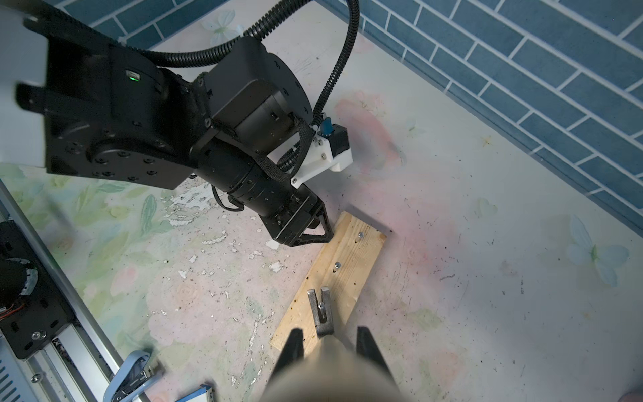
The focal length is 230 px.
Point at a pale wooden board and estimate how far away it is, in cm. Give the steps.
Location: (358, 254)
Opposite edges: (306, 277), (355, 304)
Size in pixels = √((355 − 306)² + (304 − 277)²) = 56 px
Actual size ≈ 7.7 cm
Depth = focal length × actual size ÷ size in pixels = 230 × 7.7 ÷ 56 = 31.6 cm
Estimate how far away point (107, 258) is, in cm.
35.9
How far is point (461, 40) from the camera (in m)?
0.43
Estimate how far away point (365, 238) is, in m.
0.35
